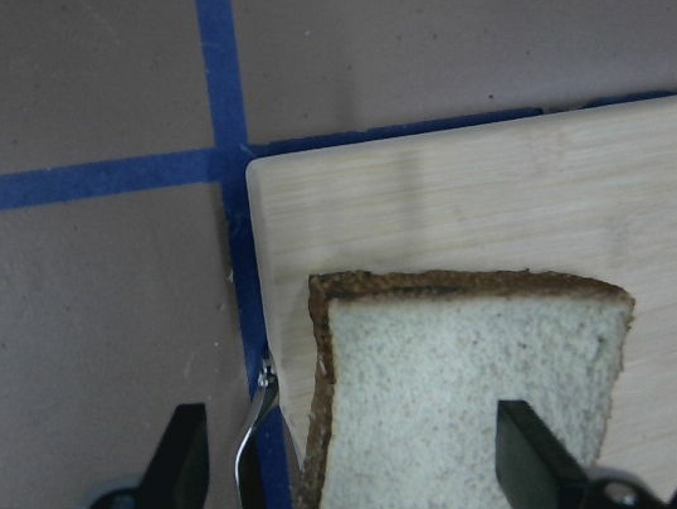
What's the along-axis gap between the gripper tips and the bread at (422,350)?
18 mm
Which way should you move, and how far in each direction, so you point directly at the bread?
23 mm right / 14 mm up
